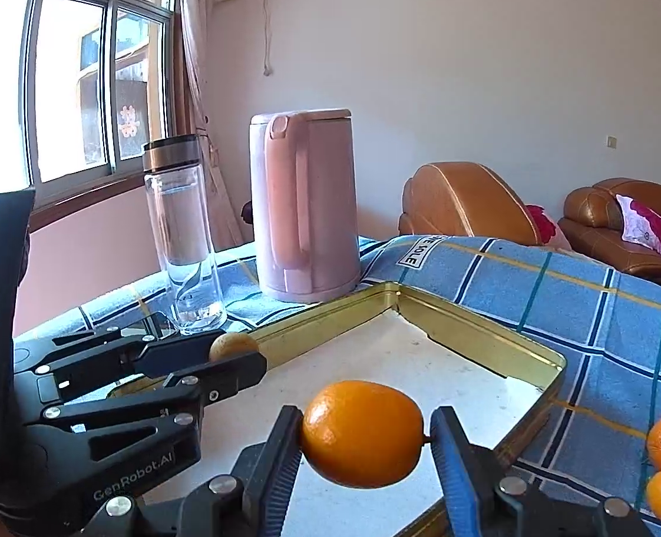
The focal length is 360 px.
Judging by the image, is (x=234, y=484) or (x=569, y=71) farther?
(x=569, y=71)

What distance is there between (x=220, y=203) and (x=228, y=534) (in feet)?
7.815

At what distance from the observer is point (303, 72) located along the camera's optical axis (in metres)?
2.211

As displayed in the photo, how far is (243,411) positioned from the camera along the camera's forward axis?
0.255m

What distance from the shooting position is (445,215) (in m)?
1.338

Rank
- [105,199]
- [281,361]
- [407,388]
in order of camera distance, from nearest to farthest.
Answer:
1. [407,388]
2. [281,361]
3. [105,199]

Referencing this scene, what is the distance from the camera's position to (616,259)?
5.086 feet

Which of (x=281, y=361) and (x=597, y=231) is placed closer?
(x=281, y=361)

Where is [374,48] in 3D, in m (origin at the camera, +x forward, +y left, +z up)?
(2.096, -0.250, 1.493)

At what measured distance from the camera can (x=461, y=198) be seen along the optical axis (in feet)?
4.030

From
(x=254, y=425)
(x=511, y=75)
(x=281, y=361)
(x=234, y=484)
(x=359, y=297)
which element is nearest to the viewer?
(x=234, y=484)

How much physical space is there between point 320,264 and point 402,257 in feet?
0.351

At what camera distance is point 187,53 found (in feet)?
5.955

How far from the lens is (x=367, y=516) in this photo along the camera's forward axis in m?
0.165

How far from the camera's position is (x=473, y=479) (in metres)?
0.067

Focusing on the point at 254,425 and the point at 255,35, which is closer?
the point at 254,425

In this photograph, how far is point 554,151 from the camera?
2.140 meters

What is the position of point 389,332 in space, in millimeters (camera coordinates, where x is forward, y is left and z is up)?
(343, -57, -62)

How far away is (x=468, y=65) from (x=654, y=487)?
255.6 cm

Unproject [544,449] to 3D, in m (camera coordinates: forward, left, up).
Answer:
(0.196, -0.148, -0.122)

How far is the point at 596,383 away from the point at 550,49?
2689 millimetres

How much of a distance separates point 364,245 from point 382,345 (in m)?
0.281

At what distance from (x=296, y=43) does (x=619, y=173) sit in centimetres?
254.0
